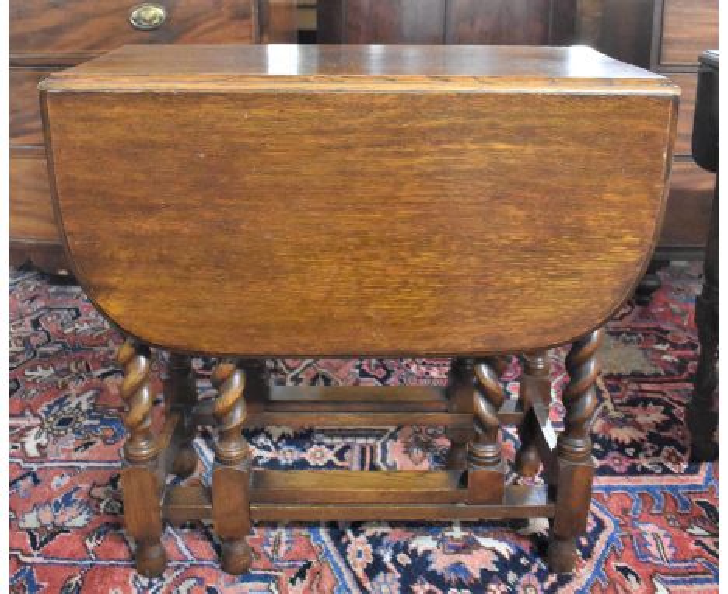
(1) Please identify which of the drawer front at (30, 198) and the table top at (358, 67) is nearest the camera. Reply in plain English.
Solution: Measured from the camera, the closer of the drawer front at (30, 198) and the table top at (358, 67) is the table top.
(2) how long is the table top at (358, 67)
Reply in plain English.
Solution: Measured end to end, the table top at (358, 67) is approximately 0.86 metres.
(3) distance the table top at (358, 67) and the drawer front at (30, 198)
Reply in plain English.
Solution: Straight-line distance, the table top at (358, 67) to the drawer front at (30, 198): 1.32 metres.
